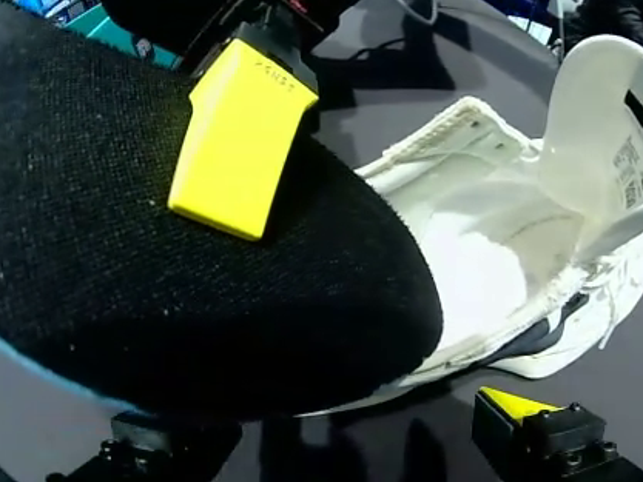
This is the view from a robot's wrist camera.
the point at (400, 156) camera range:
0.120 m
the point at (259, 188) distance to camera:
0.066 m
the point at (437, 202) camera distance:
0.146 m
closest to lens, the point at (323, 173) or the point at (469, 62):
The point at (323, 173)
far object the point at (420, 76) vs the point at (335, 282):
The point at (420, 76)
